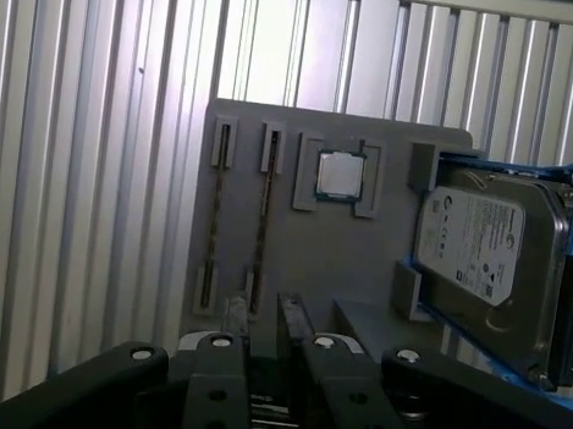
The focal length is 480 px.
Distance from the grey holder tray at [351, 260] to the ram at [264, 219] (cm)? Digits only.
7.5
Distance from the hard drive at [484, 251] to the processor chip at [337, 175] (cm)? Digits only.
11.1
Ignore everything else; how wide is the processor chip (cm)? Digits only.
3.3
Guess how far the ram is from the lens. (in cm) Digits only.
36.5
